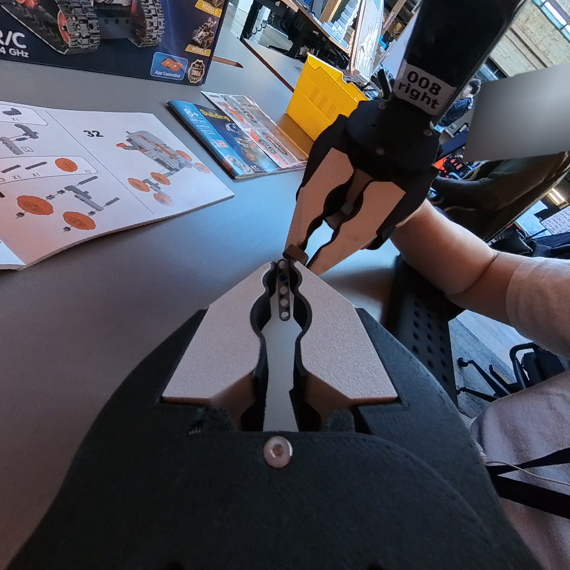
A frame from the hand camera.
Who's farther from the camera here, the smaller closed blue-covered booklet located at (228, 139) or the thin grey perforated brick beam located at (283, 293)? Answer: The smaller closed blue-covered booklet is the farther one.
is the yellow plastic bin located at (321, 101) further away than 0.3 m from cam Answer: yes
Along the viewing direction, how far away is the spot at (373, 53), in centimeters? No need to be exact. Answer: Its depth is about 115 cm.
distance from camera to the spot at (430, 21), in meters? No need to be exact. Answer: About 0.13 m from the camera.
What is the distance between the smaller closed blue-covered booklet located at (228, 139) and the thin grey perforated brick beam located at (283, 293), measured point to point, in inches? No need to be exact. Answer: 11 in or so.
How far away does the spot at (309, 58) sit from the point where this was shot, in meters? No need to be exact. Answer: The spot at (309, 58) sits about 0.46 m away.
